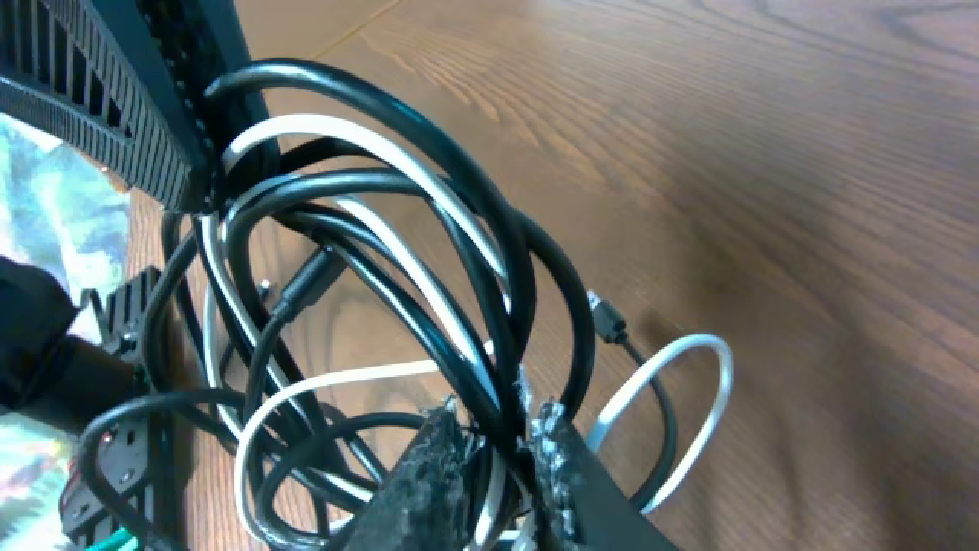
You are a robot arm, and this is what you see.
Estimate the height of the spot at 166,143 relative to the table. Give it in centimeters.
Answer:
Around 23.3 cm.
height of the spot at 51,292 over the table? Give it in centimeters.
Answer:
Around 12.6 cm.
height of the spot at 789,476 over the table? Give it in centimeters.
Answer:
Around 0.0 cm.
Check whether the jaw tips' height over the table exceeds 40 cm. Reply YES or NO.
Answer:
NO.
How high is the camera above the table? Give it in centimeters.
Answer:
Around 25.8 cm.
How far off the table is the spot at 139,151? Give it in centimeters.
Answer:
Around 23.3 cm.
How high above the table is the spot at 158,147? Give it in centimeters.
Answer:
Around 23.2 cm.
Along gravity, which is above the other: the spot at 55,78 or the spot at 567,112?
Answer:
The spot at 55,78.
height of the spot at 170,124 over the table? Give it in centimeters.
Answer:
Around 23.5 cm.
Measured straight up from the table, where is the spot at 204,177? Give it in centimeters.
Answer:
Around 22.5 cm.
